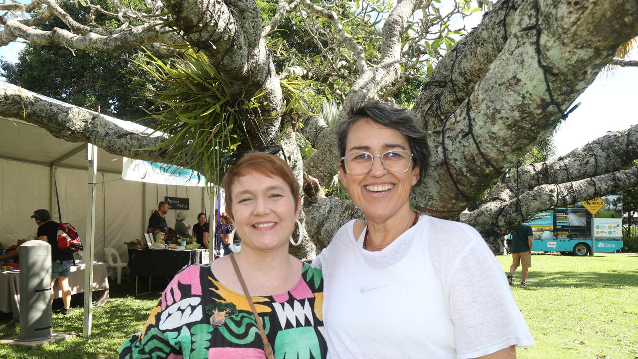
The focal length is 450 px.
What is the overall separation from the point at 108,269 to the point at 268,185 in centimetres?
1121

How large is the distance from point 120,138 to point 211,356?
2.32m

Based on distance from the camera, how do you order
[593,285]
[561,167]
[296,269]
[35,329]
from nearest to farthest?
[296,269]
[561,167]
[35,329]
[593,285]

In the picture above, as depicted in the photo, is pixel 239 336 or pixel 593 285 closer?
pixel 239 336

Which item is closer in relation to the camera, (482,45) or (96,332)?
(482,45)

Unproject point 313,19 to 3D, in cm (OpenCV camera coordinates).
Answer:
(-8, -224, 631)

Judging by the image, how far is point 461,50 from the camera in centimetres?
242

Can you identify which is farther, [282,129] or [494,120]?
[282,129]

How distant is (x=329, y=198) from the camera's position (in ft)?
11.2

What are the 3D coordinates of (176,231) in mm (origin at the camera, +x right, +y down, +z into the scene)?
(-4245, 1554, 13414)

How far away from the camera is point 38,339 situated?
6477 millimetres

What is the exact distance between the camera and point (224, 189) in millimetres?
1987

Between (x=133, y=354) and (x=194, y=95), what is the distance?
1.76 m

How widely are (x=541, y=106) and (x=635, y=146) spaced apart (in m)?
1.57

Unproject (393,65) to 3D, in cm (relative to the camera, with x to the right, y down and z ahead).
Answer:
(66, -102, 401)

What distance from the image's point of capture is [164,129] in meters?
3.05

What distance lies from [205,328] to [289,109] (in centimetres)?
187

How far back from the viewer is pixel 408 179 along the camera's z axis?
1.77m

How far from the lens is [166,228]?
1213 centimetres

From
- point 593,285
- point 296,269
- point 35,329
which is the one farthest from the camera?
point 593,285

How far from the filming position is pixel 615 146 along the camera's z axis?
2.63 m

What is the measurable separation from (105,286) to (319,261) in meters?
8.56

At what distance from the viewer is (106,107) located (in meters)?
19.0
